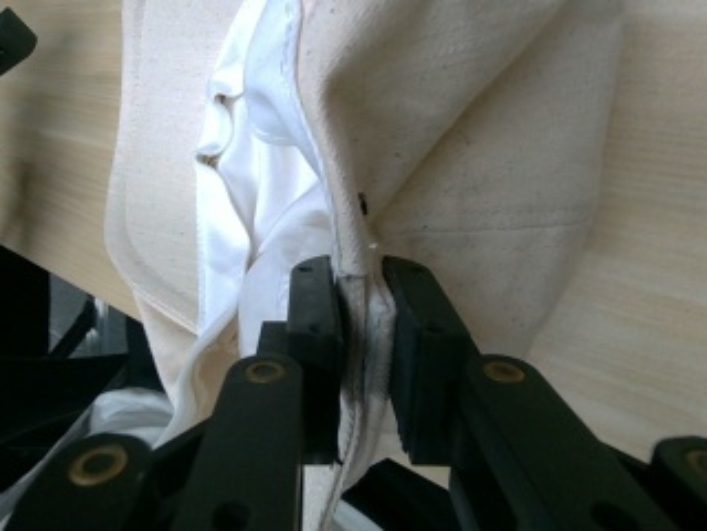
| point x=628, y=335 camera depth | 17.0 centimetres |
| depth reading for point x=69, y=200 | 33.1 centimetres |
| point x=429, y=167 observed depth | 13.4 centimetres |
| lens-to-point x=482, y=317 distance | 15.7 centimetres |
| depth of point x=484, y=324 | 15.9 centimetres |
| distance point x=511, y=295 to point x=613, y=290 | 4.0 centimetres |
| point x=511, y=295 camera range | 15.8 centimetres |
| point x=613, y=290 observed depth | 17.0 centimetres |
